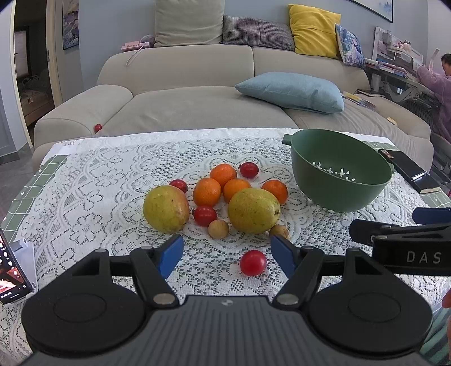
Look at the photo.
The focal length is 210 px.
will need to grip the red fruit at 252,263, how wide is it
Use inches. 1.2 in
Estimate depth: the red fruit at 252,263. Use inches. Its depth is about 8.9 in.
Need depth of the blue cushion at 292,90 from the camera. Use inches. I'd say 29.2 in.
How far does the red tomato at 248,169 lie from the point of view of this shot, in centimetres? Estimated at 38.5 cm.
